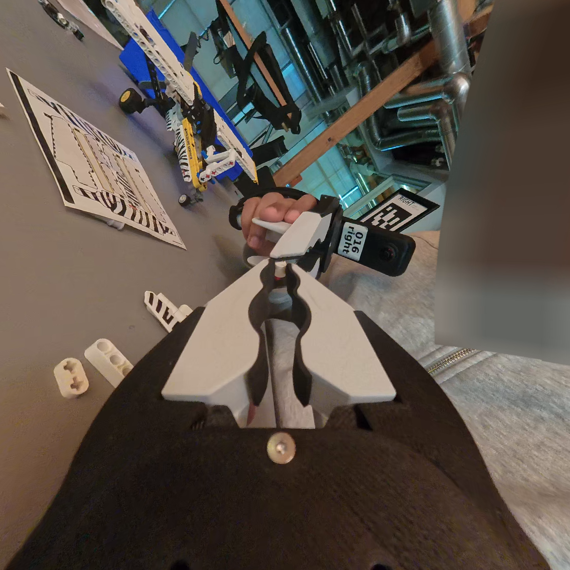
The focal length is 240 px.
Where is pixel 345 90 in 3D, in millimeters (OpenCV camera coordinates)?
(1019, -3282, 4033)

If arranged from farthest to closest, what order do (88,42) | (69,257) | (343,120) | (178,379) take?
1. (343,120)
2. (88,42)
3. (69,257)
4. (178,379)

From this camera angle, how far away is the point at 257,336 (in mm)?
82

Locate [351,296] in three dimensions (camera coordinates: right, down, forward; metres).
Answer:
(0.093, 0.015, 0.331)

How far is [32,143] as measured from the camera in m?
0.16

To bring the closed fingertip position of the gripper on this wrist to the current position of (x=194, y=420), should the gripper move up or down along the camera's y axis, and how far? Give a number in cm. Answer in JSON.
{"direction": "down", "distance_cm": 4.8}

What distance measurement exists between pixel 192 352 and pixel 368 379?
54 millimetres

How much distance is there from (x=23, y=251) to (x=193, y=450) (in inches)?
5.10

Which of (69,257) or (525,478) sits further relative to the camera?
(525,478)

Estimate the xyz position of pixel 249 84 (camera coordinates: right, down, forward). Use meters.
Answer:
(-0.232, -1.302, 1.551)

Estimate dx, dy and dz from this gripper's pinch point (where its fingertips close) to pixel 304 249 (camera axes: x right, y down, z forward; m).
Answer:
(0.013, -0.009, 0.009)

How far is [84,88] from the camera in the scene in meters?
0.27

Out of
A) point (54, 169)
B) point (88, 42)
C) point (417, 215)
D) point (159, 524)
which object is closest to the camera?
point (159, 524)

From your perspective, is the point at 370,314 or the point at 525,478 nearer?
the point at 525,478

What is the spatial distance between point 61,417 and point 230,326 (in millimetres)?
71

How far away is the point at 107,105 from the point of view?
0.30 metres

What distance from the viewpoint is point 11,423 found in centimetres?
7.6

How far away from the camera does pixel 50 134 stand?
0.17 m

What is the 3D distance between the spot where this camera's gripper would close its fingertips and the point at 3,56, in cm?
27.2

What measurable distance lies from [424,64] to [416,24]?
1.276 feet

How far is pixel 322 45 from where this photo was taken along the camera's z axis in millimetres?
4206

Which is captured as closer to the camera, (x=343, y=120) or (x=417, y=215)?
(x=417, y=215)

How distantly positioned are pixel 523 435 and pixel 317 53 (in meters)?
6.00

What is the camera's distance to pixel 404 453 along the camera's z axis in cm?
4.9

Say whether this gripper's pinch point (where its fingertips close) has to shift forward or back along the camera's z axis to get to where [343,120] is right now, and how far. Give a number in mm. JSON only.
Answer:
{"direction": "forward", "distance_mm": 2526}

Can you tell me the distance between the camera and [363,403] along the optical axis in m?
0.06
